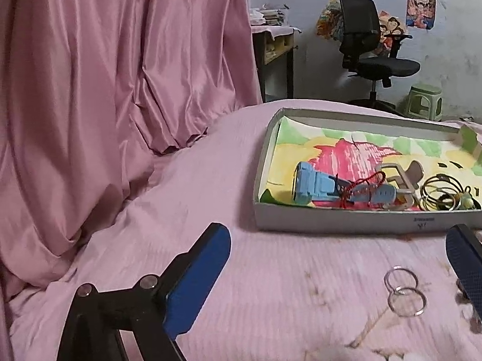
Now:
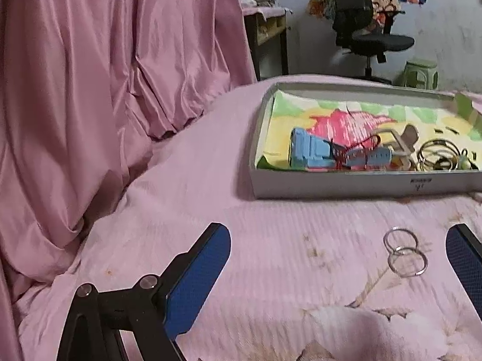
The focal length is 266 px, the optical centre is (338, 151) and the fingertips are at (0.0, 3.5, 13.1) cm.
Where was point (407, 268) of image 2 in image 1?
[406, 308]
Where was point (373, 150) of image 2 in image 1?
[377, 188]
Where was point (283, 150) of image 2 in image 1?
[287, 182]
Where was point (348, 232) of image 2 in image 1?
[350, 271]
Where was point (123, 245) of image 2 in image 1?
[121, 269]
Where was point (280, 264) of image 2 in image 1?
[282, 301]
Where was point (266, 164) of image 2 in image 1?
[270, 198]
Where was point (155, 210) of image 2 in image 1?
[155, 234]
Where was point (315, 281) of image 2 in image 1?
[316, 320]
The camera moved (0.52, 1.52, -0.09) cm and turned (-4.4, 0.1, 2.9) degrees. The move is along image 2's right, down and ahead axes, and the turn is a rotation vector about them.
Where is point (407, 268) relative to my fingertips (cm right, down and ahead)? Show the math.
Match in image 1: (406, 308)
Lens distortion: too large to triangulate
Depth: about 18.0 cm
Right of the camera: about 5.1 cm
Down from the camera: about 8.8 cm
Offset = (right, down, depth) - fingertips = (5.1, 8.8, 18.0) - (0.0, 3.5, 13.1) = (5.1, 5.3, 4.9) cm
If I closed now, would that point be between the fingertips? no
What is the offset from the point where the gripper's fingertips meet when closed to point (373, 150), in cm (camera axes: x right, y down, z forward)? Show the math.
Match in image 1: (377, 188)
Lens distortion: small
Corrected for the turn = (377, 188) rotated by (4.4, -0.1, -2.9) degrees = (378, 165)
Disparity in y = 165 - 150 = 15 px
Pixels from centre = 165 - 151 = 14 px
Depth = (focal length * move down - pixels from centre * move ahead) / disparity = (266 * 1.52 - 14 * (-0.09)) / 15 = (404.32 - (-1.26)) / 15 = 405.58 / 15 = 27.0 cm
Right of the camera = (x - centre x) * depth / focal length = (373 - 338) * 27.0 / 266 = 3.6 cm
Down from the camera = (y - centre y) * depth / focal length = (150 - 151) * 27.0 / 266 = -0.1 cm
Offset = (right, down, depth) - fingertips = (3.6, -0.1, 27.0) - (0.0, 3.5, 13.1) = (3.6, -3.6, 13.9) cm
If I closed now, would that point be between the fingertips? no
